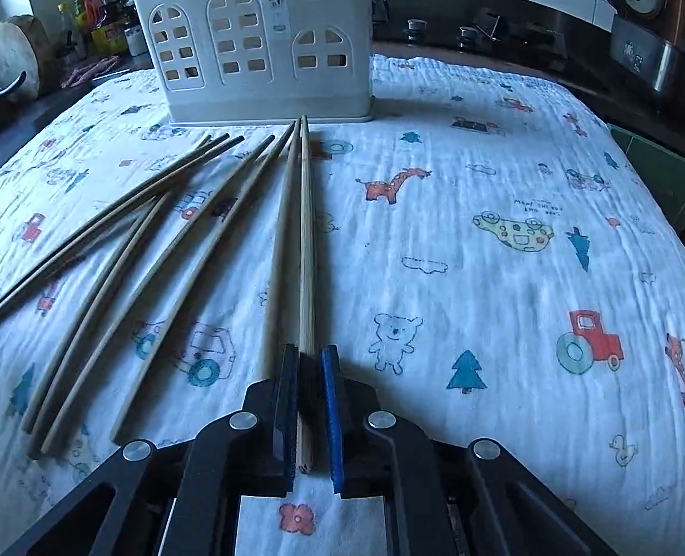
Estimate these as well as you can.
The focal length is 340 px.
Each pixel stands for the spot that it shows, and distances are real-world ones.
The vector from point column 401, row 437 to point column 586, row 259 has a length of 6 inches.
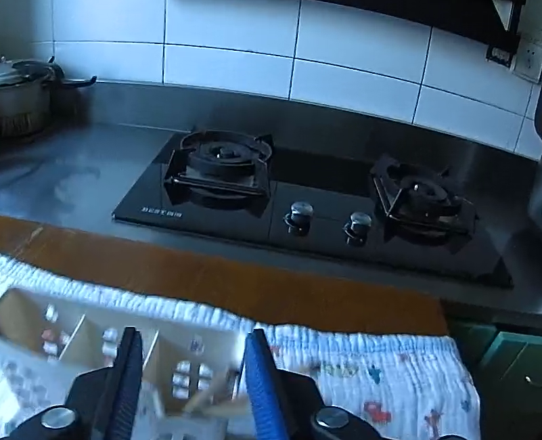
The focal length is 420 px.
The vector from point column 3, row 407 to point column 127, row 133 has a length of 32 inches.
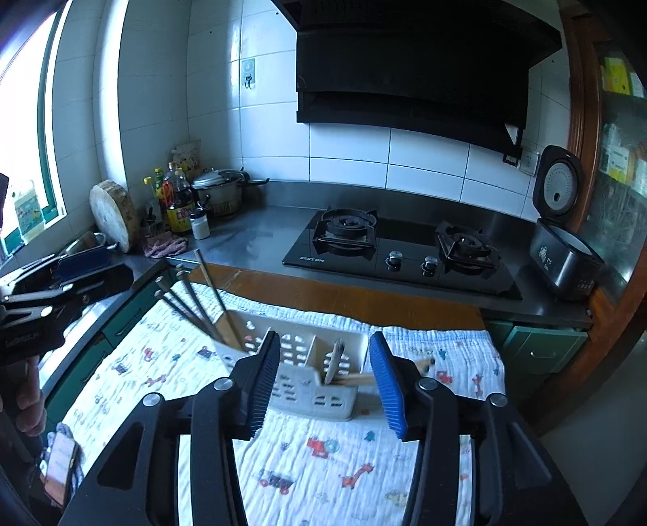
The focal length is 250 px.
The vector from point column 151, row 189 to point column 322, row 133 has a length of 30 inches.
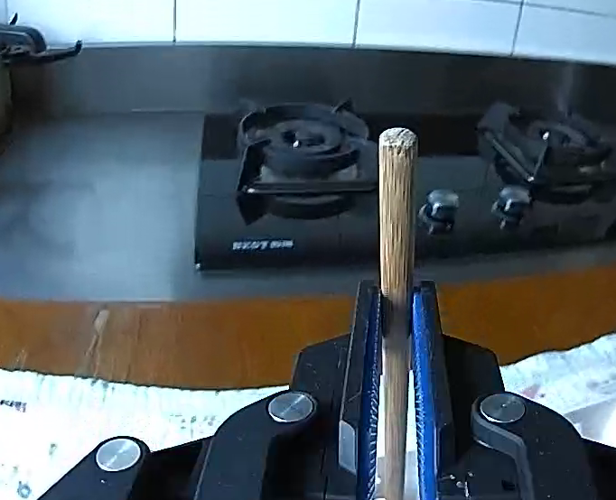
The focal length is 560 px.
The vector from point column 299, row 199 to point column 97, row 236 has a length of 11 inches.
